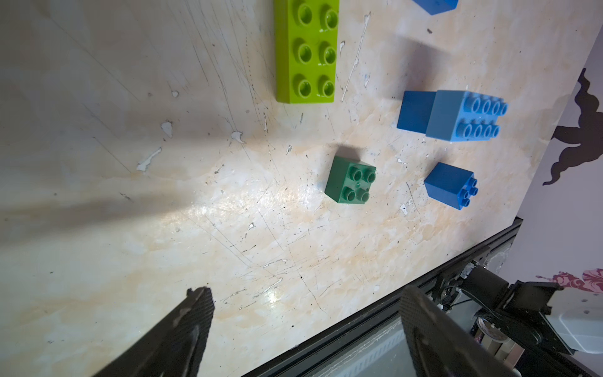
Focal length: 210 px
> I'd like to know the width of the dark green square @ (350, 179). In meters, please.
0.037 meters
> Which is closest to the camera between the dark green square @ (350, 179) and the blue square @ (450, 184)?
The dark green square
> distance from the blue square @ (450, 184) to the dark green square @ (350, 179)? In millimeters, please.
150 millimeters
